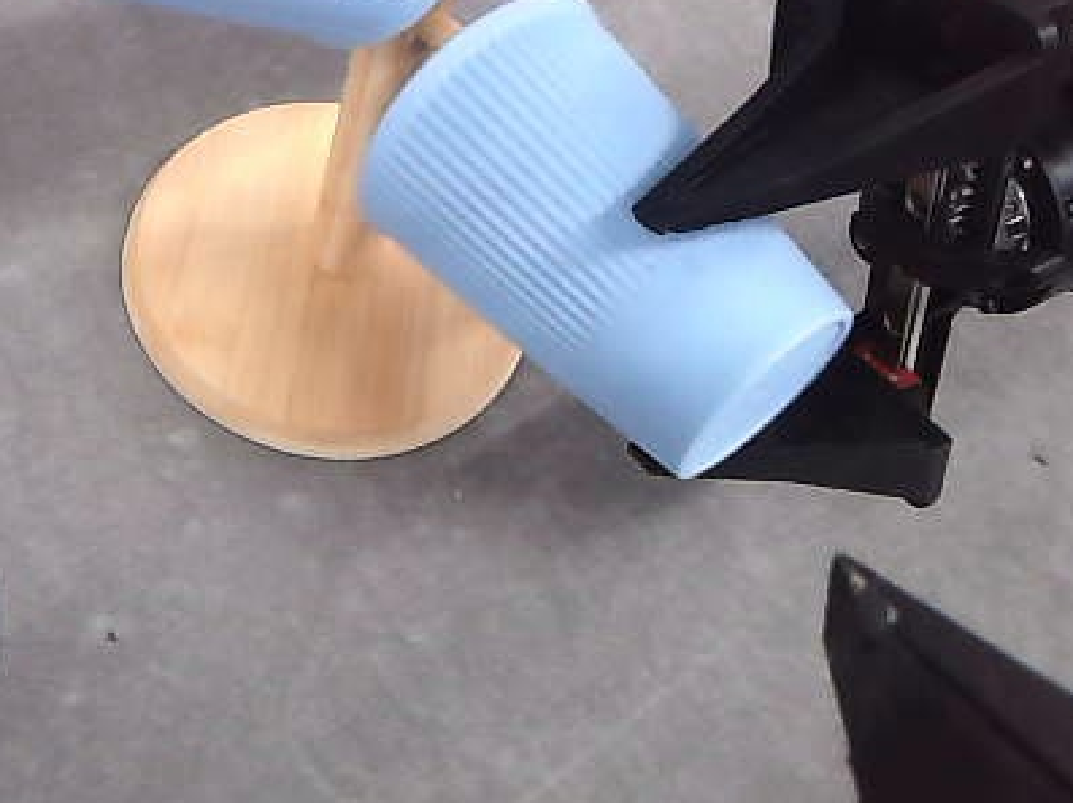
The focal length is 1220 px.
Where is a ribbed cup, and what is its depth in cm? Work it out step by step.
Location: (520, 147)
Edges: (430, 60), (767, 423)
Apparent size = √((767 − 430)² + (423 − 60)²) = 495 px
Actual size ≈ 11.8 cm
Depth = focal length × actual size / apparent size = 1220 × 11.8 / 495 = 29.1 cm
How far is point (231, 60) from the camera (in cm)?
51.3
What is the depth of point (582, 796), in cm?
37.8
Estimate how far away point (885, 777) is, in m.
0.112
